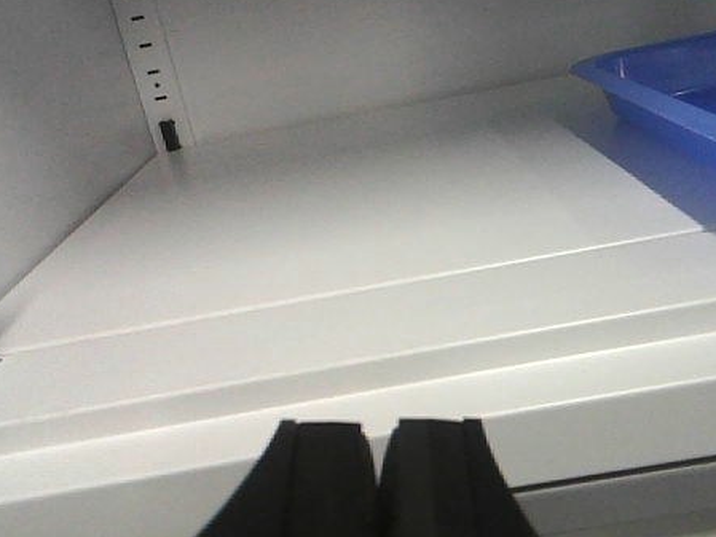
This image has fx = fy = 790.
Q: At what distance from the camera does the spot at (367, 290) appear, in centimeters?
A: I'd estimate 27.9 cm.
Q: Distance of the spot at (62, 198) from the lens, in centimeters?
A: Maybe 43.5 cm.
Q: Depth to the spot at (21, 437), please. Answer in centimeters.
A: That's 22.9 cm.
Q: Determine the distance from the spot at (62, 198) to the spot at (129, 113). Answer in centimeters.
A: The distance is about 15.6 cm.
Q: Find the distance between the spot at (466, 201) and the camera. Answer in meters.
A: It's roughly 0.354 m from the lens.
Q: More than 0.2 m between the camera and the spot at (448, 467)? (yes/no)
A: No.
